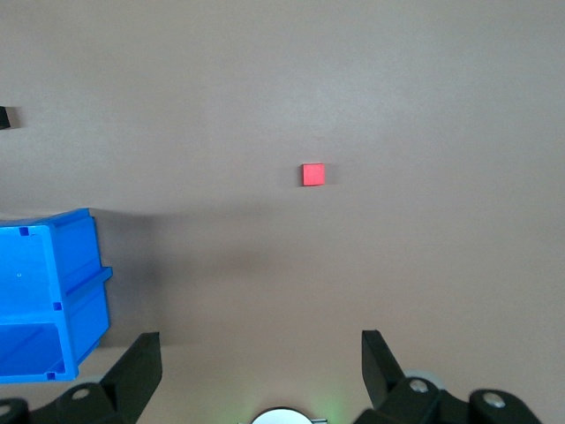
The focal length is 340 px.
Please estimate the fingertips' distance from the small red cube.
approximately 441 millimeters

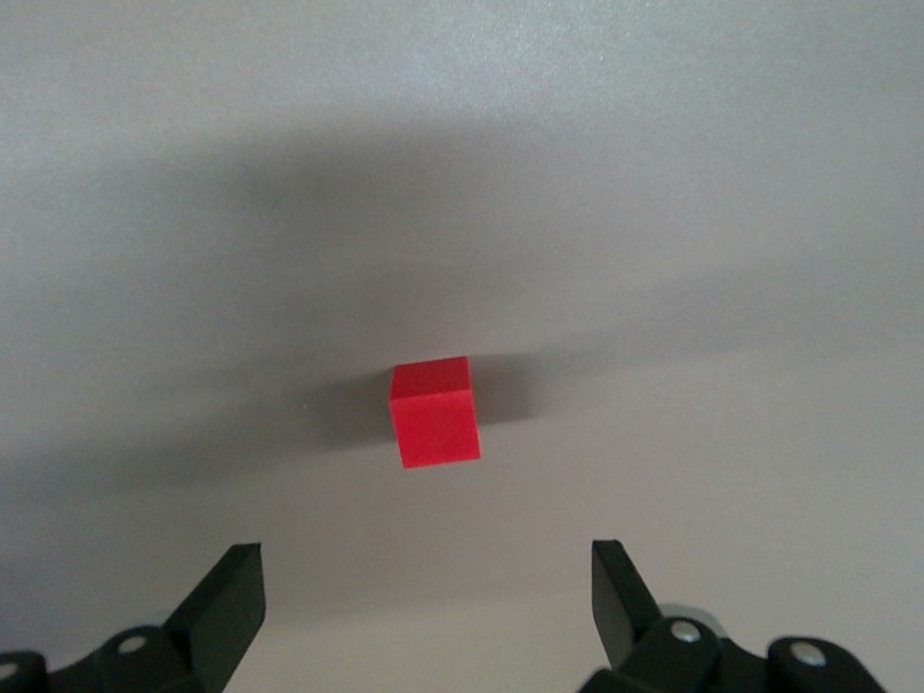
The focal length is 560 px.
Please estimate the fingertips' distance from the small red cube.
approximately 79 millimeters

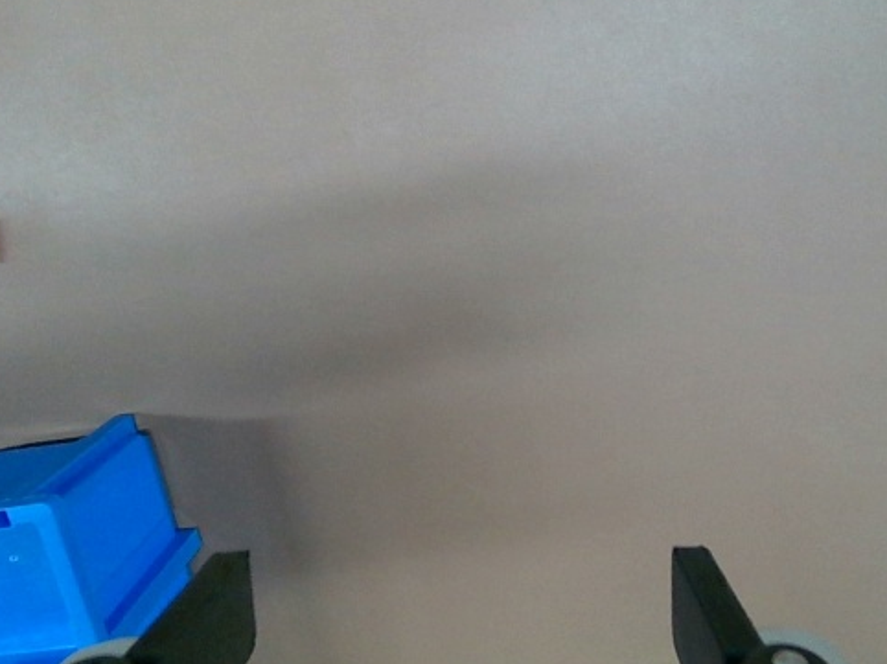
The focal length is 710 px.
Please estimate the fingertips' distance from the blue bin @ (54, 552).
approximately 436 millimeters

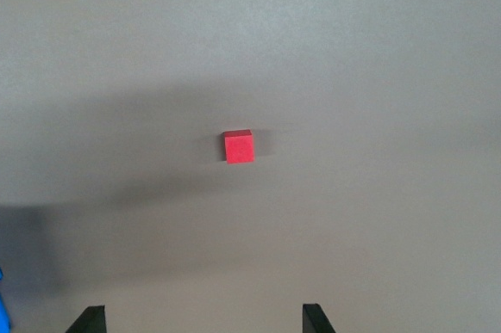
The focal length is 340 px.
Please estimate the fingertips' distance from the small red cube.
approximately 286 millimeters

